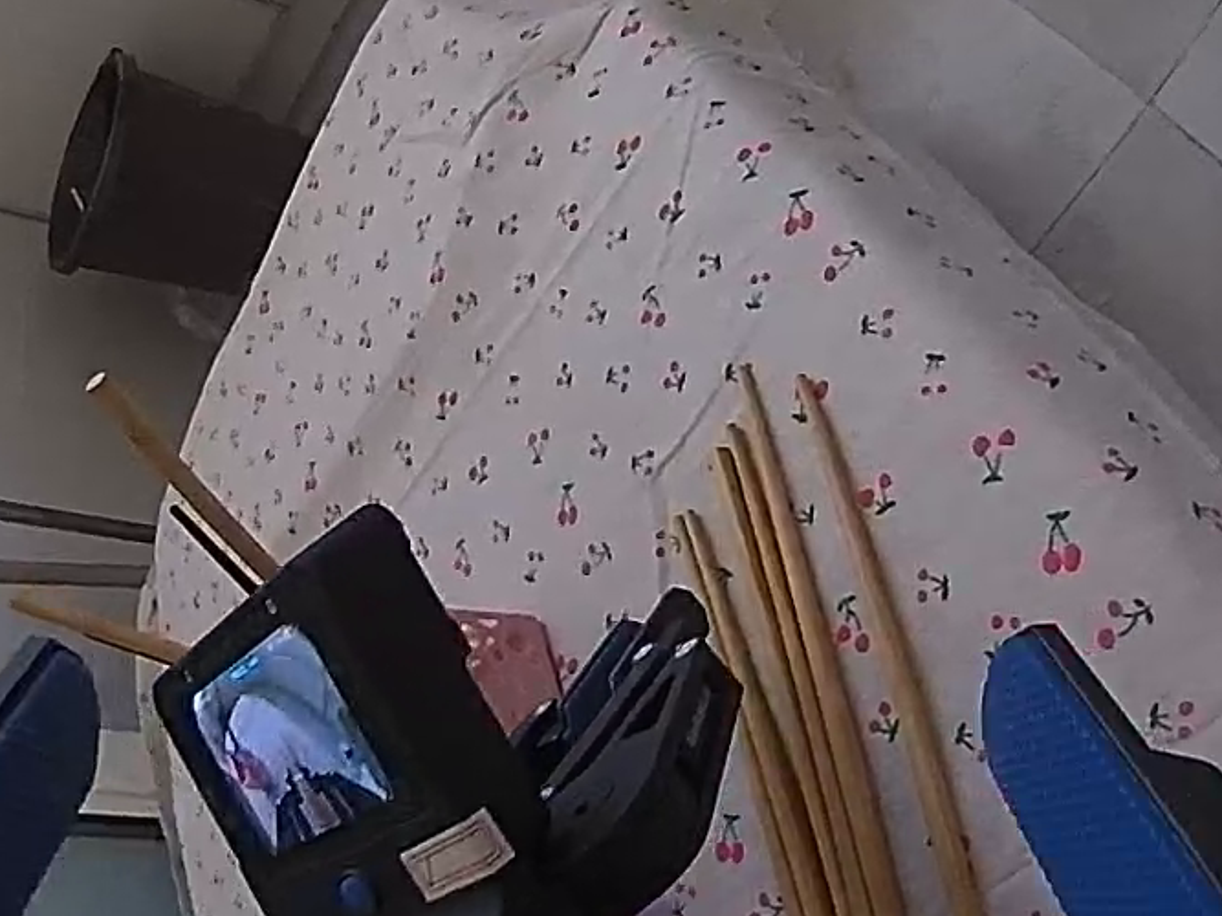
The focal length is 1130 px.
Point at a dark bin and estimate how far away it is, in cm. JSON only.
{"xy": [171, 182], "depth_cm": 114.9}
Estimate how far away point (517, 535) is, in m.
0.473
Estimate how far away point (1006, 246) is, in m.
0.369
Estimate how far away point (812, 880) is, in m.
0.311
